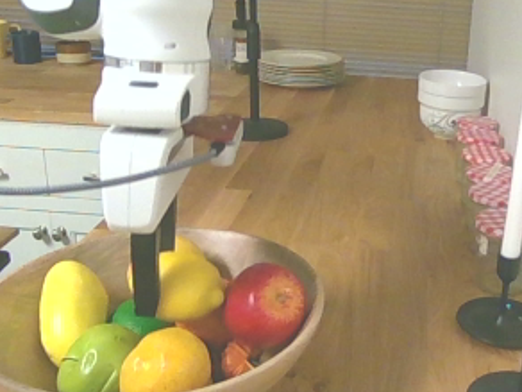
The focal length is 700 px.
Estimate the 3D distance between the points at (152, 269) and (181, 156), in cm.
10.3
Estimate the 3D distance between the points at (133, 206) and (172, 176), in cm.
8.0
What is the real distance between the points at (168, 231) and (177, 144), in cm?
8.8
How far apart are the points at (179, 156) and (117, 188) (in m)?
0.111
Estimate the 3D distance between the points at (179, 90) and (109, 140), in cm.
6.5
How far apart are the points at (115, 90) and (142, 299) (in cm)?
19.0
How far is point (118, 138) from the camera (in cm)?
51.4
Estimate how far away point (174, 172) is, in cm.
59.9
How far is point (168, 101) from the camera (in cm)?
52.2
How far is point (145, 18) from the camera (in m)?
0.540
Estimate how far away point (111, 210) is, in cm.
51.4
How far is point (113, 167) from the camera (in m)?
0.510
